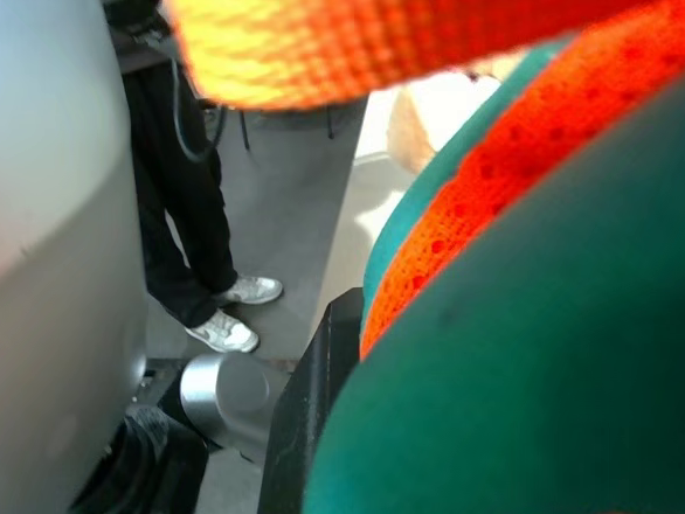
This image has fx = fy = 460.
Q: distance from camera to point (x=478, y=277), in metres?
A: Approximately 0.061 m.
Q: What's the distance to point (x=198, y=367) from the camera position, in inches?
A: Looks like 13.9 in.
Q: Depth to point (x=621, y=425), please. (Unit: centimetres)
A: The depth is 5.6 cm.
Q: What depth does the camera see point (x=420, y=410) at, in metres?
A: Estimated at 0.060 m.
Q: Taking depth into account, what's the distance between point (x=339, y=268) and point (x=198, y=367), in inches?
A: I get 5.4 in.
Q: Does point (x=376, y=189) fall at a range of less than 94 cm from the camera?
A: yes
